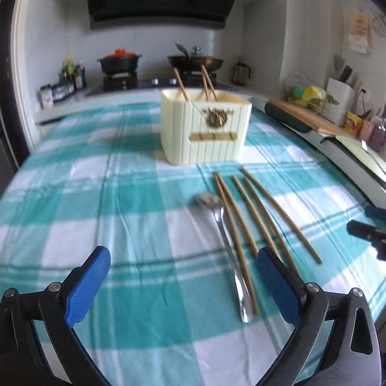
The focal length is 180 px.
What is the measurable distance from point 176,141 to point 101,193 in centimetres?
15.6

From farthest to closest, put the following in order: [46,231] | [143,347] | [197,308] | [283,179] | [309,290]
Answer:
[283,179], [46,231], [197,308], [143,347], [309,290]

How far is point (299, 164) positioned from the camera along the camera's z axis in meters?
0.40

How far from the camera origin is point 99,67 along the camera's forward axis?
2.965 ft

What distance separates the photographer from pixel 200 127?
30.3 centimetres

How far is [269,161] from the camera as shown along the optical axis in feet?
1.30

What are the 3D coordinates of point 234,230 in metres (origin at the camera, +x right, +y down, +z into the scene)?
(0.056, 0.049, 0.236)

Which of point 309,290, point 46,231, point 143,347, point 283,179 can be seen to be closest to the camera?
point 309,290

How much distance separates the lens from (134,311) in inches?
5.80

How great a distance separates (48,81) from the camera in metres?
0.60

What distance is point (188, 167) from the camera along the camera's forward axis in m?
0.34

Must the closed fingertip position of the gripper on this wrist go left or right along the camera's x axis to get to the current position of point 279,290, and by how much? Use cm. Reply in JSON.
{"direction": "right", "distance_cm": 5.2}

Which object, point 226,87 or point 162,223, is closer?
point 162,223

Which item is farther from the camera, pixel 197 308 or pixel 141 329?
pixel 197 308

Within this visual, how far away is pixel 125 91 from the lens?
67.4 centimetres

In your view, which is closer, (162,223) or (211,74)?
(162,223)

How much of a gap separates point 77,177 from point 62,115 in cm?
53.6

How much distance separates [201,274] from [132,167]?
23.4 cm

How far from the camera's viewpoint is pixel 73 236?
8.01 inches

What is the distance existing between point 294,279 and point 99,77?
138.6 cm

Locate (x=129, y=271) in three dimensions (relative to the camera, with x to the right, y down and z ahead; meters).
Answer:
(-0.069, 0.087, 0.180)

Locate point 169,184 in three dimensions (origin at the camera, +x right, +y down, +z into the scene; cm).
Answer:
(-3.9, -1.5, 30.2)

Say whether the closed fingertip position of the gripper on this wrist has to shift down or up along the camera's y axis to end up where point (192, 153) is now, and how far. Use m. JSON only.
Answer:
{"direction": "up", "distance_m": 0.110}

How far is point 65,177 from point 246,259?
0.34m

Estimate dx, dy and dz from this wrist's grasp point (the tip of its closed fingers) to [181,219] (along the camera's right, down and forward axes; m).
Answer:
(-0.008, -0.001, 0.118)

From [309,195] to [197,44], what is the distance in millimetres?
1257

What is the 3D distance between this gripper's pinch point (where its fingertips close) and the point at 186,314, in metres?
0.09
